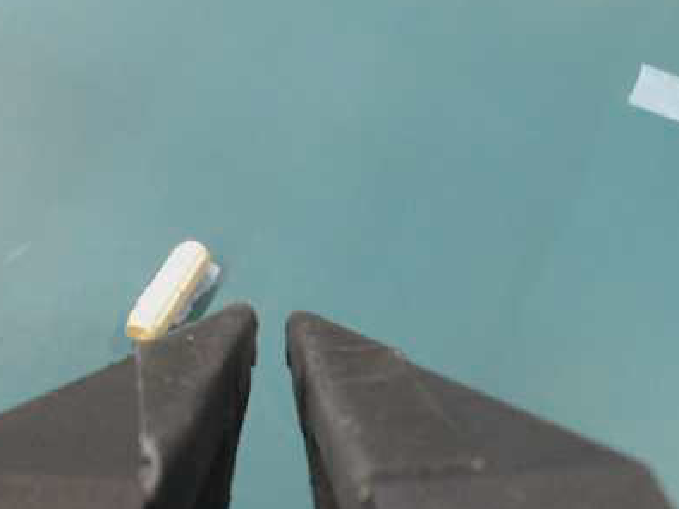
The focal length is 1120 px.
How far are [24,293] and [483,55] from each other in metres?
0.143

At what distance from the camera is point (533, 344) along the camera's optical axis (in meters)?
0.248

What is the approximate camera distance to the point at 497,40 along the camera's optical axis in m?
0.309

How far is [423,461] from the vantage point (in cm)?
8.8

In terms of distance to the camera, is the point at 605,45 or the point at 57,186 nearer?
the point at 57,186

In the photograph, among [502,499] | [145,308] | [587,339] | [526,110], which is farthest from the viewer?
[526,110]

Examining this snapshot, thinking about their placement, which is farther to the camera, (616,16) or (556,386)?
(616,16)

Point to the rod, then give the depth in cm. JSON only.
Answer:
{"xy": [171, 291], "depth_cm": 22.7}

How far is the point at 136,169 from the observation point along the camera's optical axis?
0.252 metres

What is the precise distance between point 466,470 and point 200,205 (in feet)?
0.561

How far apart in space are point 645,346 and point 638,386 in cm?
1.1

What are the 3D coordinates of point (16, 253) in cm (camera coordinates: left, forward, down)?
(6.7, 23.1, 0.0)

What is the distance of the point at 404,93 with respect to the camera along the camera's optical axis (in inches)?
11.32

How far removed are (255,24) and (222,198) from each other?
0.197 ft

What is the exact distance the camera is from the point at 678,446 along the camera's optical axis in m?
0.240

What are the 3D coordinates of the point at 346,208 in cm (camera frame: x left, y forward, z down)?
(-0.2, 26.0, -1.1)

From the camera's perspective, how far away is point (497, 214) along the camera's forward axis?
0.885 feet

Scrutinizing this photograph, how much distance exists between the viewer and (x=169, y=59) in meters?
0.276
